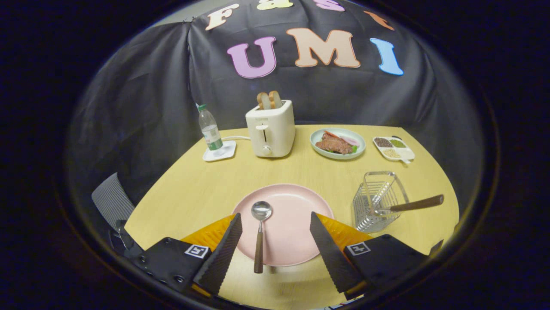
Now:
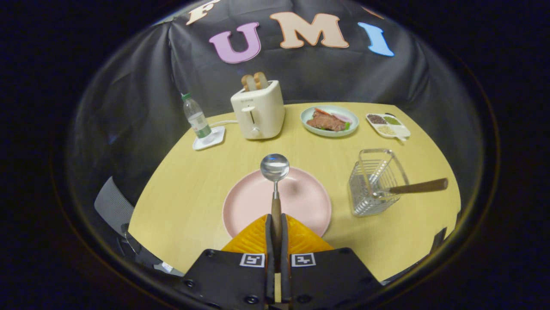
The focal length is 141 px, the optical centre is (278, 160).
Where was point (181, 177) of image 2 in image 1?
[188, 185]
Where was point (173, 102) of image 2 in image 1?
[187, 109]
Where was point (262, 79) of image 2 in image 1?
[276, 99]
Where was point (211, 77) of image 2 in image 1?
[227, 91]
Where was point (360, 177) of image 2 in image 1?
[363, 198]
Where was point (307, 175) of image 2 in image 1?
[314, 194]
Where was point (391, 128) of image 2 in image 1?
[396, 152]
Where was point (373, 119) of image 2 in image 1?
[379, 143]
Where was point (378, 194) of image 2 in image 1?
[380, 212]
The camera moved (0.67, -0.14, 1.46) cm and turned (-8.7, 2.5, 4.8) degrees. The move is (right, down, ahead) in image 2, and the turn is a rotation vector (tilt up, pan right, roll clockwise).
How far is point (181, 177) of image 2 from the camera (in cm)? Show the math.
Same point in image 1: (188, 185)
Lens distortion: too large to triangulate
Depth ≈ 38.3 cm
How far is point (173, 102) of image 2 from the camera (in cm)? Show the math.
Same point in image 1: (187, 109)
Lens distortion: too large to triangulate
Depth ≈ 65.7 cm
